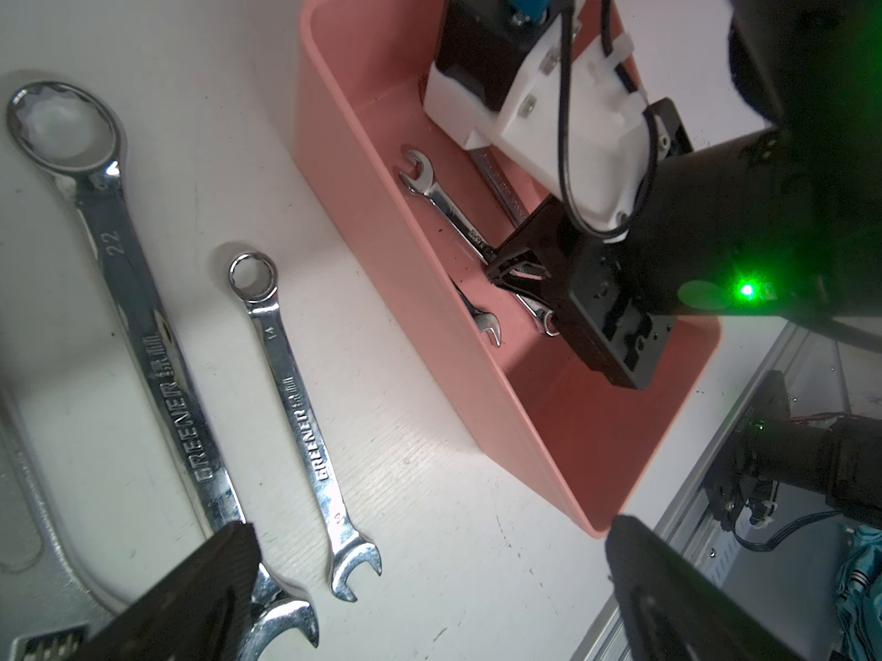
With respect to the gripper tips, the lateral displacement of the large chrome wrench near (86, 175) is 5.3 in left.
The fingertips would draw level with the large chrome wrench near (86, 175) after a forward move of 3.5 in.
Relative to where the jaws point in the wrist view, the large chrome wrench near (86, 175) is 2.9 in up.
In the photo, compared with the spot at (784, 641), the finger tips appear higher.
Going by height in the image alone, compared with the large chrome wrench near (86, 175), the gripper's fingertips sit lower.
